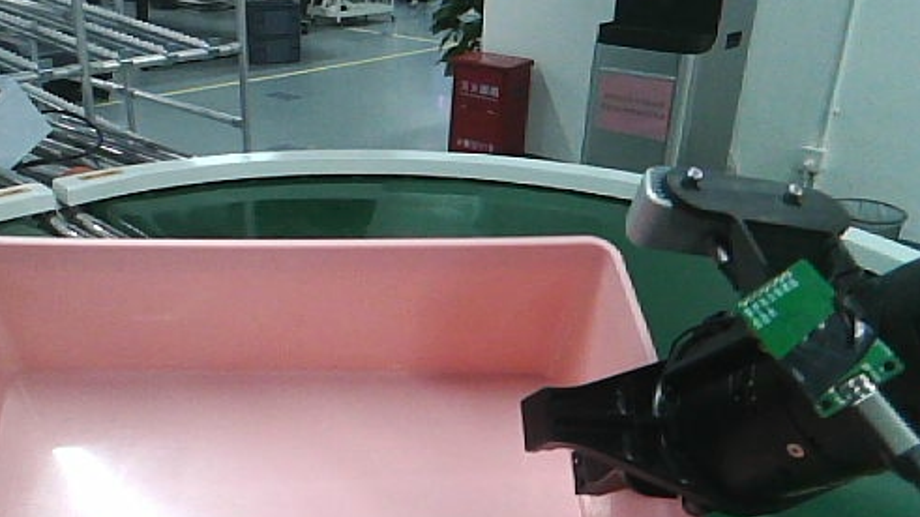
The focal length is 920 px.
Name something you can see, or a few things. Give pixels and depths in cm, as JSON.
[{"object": "grey water dispenser", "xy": [666, 83], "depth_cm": 331.4}]
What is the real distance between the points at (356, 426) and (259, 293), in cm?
9.0
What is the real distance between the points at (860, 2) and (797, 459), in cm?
338.7
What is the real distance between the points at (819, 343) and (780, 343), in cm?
1.1
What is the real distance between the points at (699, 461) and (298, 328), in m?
0.221
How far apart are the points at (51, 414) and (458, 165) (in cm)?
136.8
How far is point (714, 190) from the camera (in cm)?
34.2
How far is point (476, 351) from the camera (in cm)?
50.2
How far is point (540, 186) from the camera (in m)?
1.703
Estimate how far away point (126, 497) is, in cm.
46.0
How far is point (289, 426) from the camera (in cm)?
49.0
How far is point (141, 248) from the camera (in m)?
0.431
